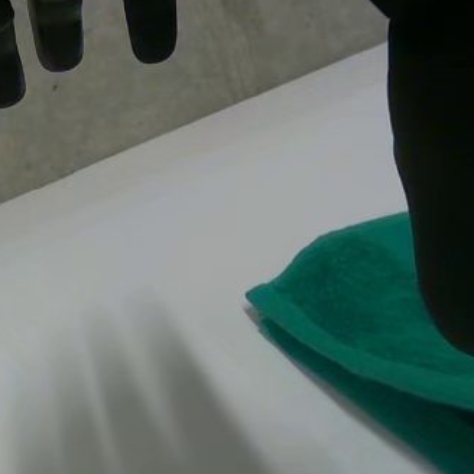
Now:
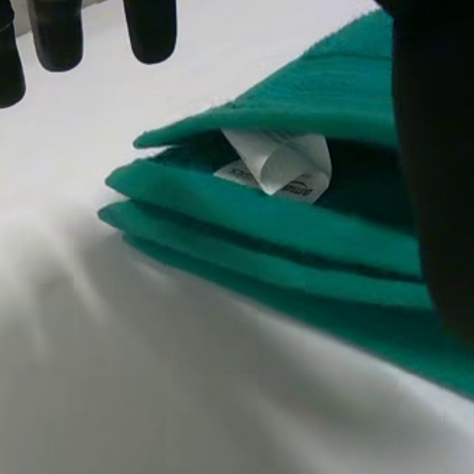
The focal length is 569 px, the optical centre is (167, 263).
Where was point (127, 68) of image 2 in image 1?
[343, 141]
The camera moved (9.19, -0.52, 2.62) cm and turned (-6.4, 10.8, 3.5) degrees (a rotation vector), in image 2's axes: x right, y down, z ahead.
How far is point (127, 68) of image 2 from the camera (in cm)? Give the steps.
In image 1: (343, 141)
Lens distortion: small
Corrected for the turn = (343, 141) rotated by (6.4, -10.8, -3.5) degrees = (225, 71)
Disparity in x = 225 − 127 = 98 px
Pixels from centre = 225 − 167 = 58 px
Depth = (focal length × move right − pixels from centre × move ahead) / disparity = (569 × 9.19 − 58 × 2.62) / 98 = (5229.11 − 151.96) / 98 = 5077.15 / 98 = 51.8 cm
